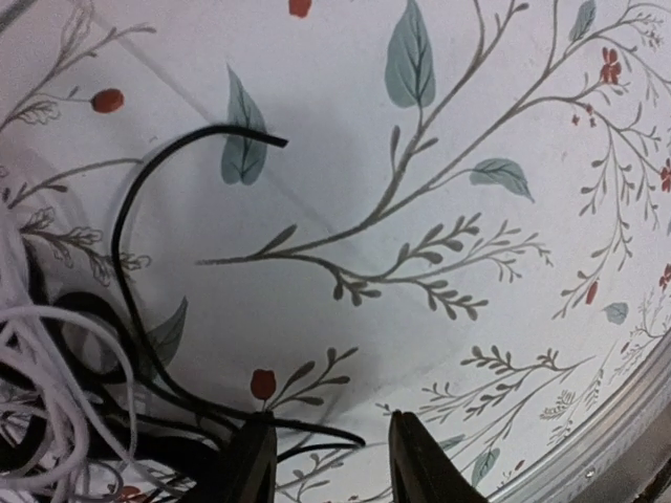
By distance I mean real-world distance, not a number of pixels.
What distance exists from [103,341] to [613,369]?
0.24 metres

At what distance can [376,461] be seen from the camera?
0.390ft

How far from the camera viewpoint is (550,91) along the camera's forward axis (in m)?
0.09

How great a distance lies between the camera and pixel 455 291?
0.335 ft

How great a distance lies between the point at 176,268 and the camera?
0.08 meters

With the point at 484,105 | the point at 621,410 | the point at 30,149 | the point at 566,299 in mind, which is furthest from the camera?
the point at 621,410

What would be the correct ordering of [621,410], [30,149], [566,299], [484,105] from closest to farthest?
[30,149], [484,105], [566,299], [621,410]

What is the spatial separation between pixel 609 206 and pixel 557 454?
0.505 ft

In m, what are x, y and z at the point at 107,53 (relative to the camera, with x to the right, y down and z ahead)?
(-0.051, -0.044, 0.062)

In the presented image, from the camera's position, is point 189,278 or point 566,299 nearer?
point 189,278

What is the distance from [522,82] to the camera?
8.8 centimetres

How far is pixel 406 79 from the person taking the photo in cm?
8.0

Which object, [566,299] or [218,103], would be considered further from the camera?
[566,299]

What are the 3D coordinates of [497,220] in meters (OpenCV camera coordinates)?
(0.049, -0.008, 0.099)

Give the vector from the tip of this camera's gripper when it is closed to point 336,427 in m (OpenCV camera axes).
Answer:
(0.001, 0.008, 0.014)

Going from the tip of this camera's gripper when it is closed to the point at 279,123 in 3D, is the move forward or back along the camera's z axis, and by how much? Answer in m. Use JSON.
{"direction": "back", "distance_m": 0.017}

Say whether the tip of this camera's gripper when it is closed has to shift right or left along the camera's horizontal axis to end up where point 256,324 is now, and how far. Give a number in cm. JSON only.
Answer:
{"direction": "left", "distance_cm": 2.0}

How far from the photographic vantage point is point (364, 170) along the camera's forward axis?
85 mm

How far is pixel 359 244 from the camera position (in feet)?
0.30

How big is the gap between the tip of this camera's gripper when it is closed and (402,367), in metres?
0.03

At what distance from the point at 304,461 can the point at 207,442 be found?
0.04 m

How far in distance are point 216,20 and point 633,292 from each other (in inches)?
8.00

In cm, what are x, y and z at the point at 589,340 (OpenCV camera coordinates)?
(11.9, 4.3, 13.2)

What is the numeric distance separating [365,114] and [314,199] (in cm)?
2.4

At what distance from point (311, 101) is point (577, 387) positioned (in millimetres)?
178

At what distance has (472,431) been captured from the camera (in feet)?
0.42
